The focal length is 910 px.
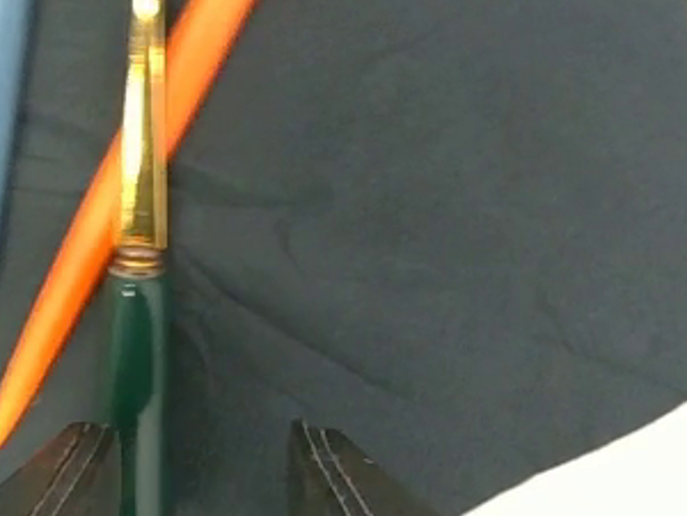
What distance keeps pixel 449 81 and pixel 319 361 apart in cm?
5.4

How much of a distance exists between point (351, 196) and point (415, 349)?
32 mm

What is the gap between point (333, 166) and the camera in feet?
0.515

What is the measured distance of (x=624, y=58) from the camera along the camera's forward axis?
0.528 feet

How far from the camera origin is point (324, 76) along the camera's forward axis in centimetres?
15.2

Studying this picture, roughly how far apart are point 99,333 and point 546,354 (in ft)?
0.274

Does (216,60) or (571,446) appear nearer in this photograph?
(216,60)

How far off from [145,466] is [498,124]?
8.5cm

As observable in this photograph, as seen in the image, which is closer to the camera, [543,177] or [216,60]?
[216,60]

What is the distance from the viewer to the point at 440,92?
0.514 feet

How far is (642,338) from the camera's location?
0.179 meters

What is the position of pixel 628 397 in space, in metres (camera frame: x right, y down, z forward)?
(0.054, 0.027, 0.183)

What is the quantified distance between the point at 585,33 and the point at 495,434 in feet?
0.246

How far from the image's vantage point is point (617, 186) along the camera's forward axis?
0.168 meters

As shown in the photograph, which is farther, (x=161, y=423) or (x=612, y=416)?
(x=612, y=416)

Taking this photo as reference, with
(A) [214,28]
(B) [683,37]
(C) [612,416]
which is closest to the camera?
(A) [214,28]

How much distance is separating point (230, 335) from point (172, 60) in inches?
1.98

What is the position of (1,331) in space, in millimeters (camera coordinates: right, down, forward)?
(-61, 13, 155)

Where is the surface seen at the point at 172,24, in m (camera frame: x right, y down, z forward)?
(-0.027, -0.037, 0.144)

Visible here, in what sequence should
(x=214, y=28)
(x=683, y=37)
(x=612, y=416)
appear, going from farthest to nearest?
(x=612, y=416) → (x=683, y=37) → (x=214, y=28)

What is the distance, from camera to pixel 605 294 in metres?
0.175

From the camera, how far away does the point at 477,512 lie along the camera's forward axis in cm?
18.5

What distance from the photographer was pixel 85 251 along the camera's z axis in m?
0.149
